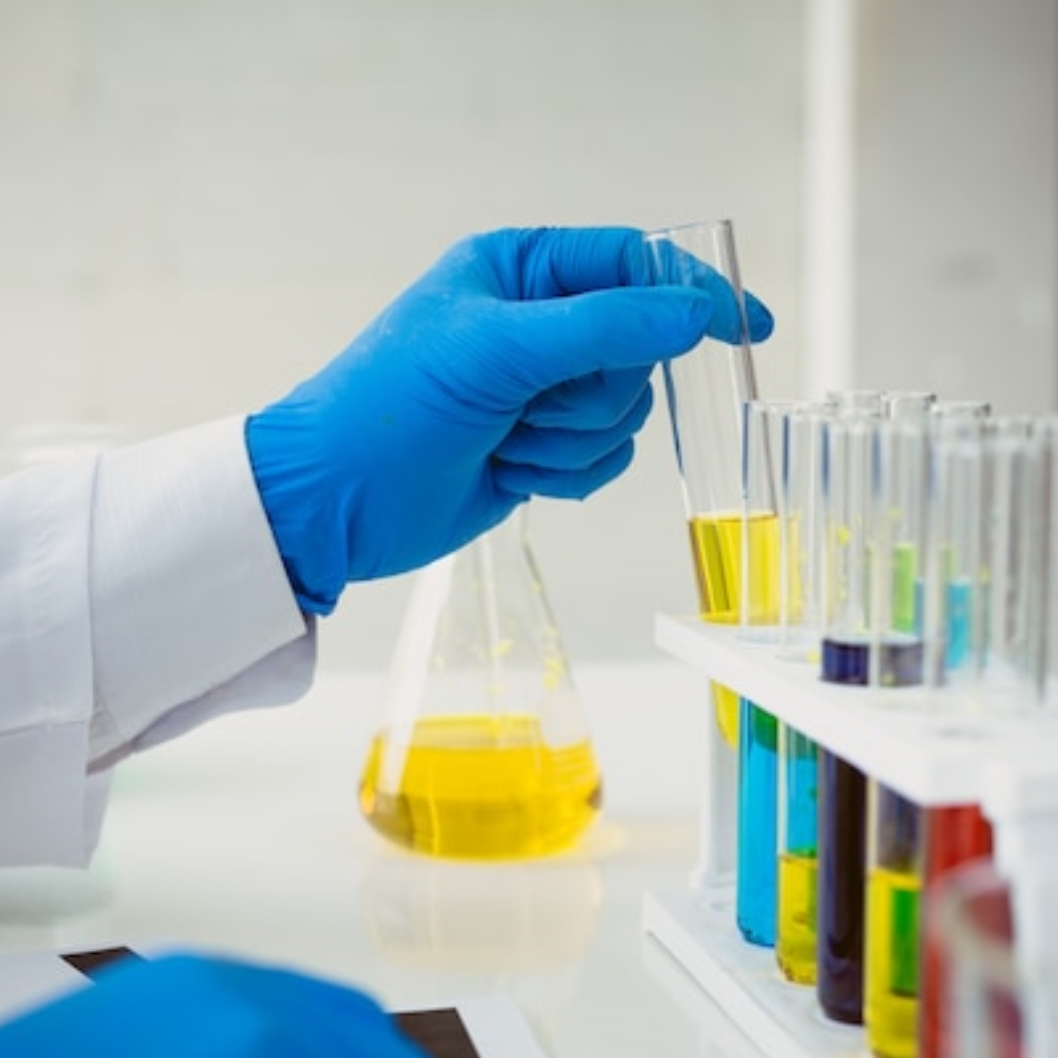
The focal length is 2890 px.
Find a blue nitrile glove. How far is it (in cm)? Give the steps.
Location: (473, 404)
Edge pixels: (277, 531), (727, 293)
Apparent span = sqrt((727 - 277)^2 + (531 - 293)^2) = 509 px
Real span: about 15.0 cm
Distance from the camera = focal length * real span / apparent span = 2890 * 15.0 / 509 = 85.2 cm
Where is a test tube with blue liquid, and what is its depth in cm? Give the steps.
Location: (767, 629)
Edge pixels: (757, 942), (762, 401)
Apparent span = sqrt((762 - 757)^2 + (942 - 401)^2) = 541 px
Real span: about 13.5 cm
Distance from the camera = focal length * real span / apparent span = 2890 * 13.5 / 541 = 72.1 cm
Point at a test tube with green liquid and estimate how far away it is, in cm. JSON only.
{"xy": [886, 802], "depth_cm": 62.5}
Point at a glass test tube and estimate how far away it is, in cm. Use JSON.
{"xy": [945, 672], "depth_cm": 63.1}
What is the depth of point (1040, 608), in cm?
62.0
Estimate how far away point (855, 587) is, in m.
0.665
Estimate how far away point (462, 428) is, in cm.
84.5
